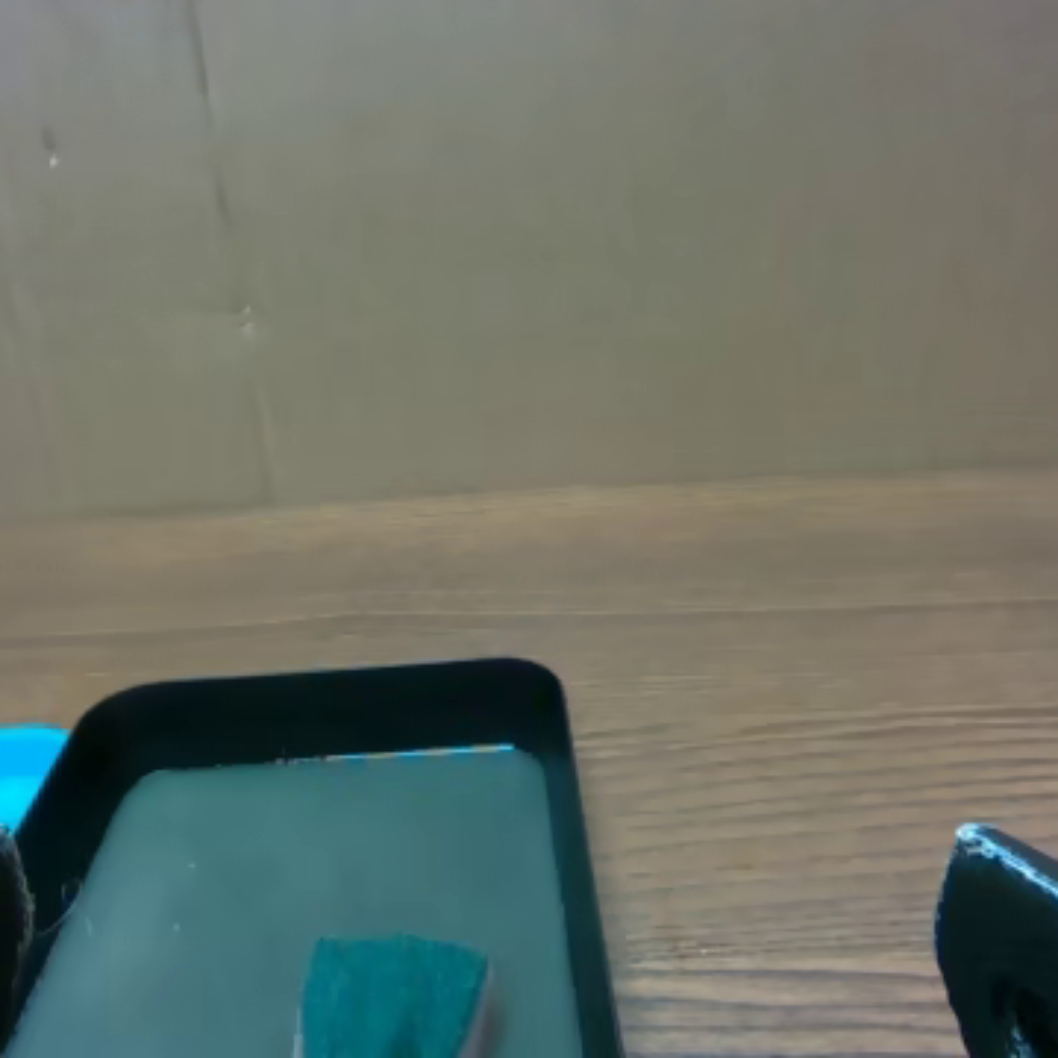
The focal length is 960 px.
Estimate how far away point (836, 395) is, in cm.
60.2
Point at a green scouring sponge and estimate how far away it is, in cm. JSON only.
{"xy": [398, 985], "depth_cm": 26.1}
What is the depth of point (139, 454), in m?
0.63
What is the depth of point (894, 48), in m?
0.52
